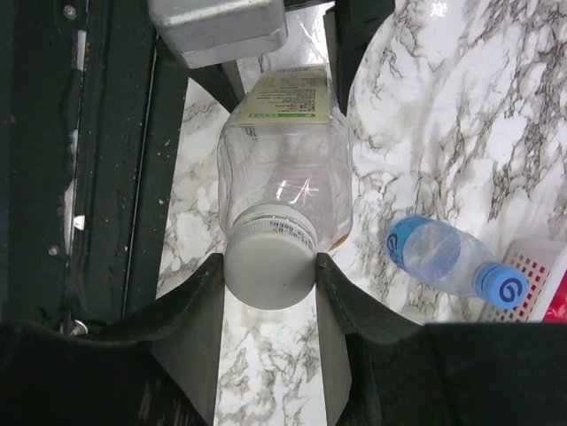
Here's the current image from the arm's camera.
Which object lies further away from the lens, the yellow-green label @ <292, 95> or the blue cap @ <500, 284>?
The blue cap is the more distant one.
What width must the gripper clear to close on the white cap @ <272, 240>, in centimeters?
Around 3.5cm, I'd say.
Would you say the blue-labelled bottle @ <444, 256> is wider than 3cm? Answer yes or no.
yes
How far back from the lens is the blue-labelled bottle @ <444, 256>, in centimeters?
It's 30.2cm away.
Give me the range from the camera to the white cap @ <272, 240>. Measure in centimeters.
Maybe 13.1cm.
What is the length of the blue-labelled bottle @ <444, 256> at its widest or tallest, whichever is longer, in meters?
I make the blue-labelled bottle @ <444, 256> about 0.143m.
